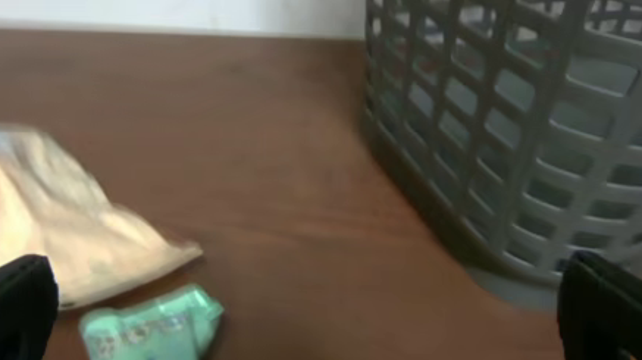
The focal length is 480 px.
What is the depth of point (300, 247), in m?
0.32
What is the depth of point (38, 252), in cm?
26.2
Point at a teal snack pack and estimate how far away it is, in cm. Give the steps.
Location: (149, 340)
Edges: (90, 358), (216, 326)
Apparent size = sqrt((216 - 90)^2 + (358 - 326)^2) = 130 px
Physical size: about 5.7 cm
Distance from the camera = focal length * physical size / apparent size = 480 * 5.7 / 130 = 21.0 cm
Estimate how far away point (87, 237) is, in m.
0.29
